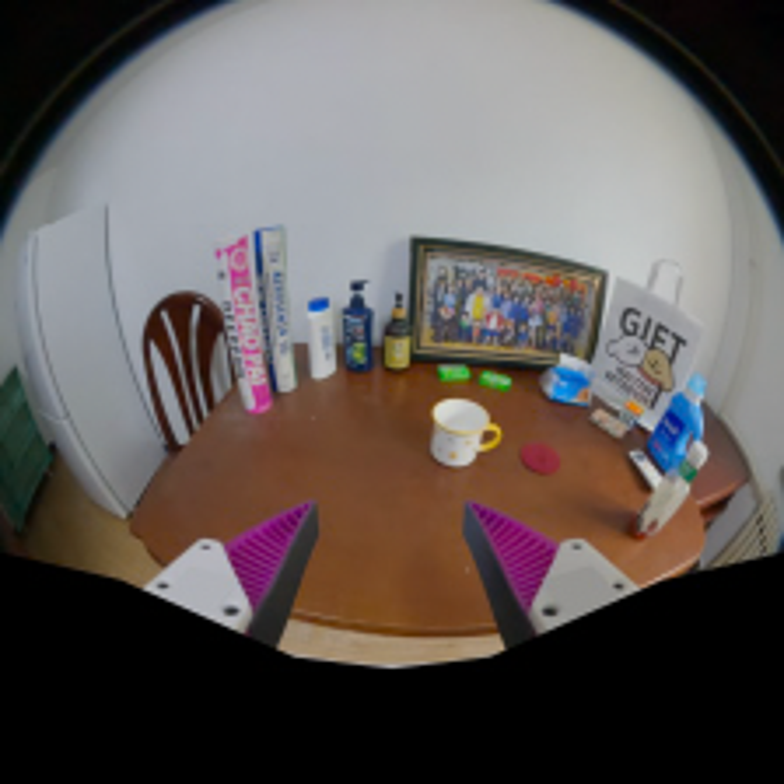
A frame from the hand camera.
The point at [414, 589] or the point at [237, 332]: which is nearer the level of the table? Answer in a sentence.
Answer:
It's the point at [414, 589].
